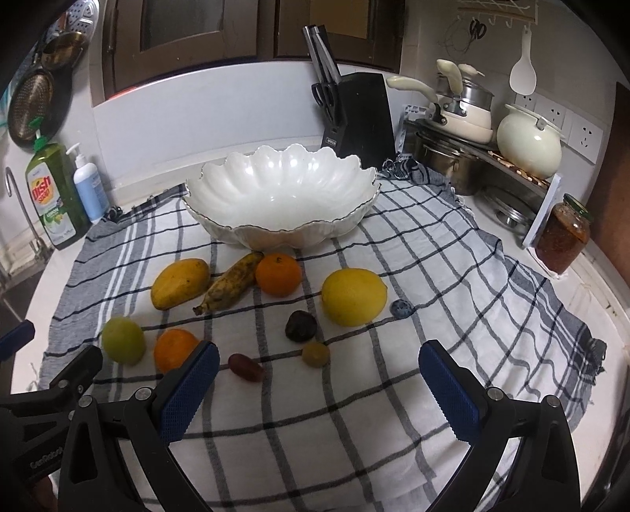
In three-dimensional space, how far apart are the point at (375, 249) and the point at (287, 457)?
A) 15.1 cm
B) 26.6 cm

B

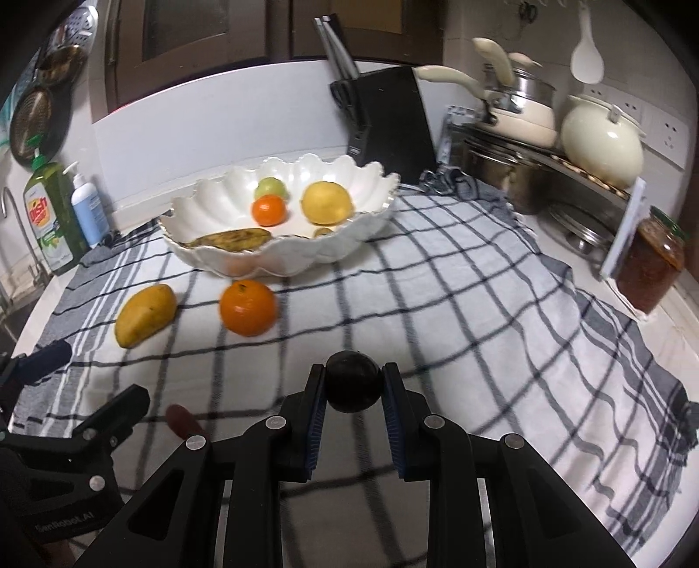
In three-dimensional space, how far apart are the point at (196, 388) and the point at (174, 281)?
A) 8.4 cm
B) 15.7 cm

B

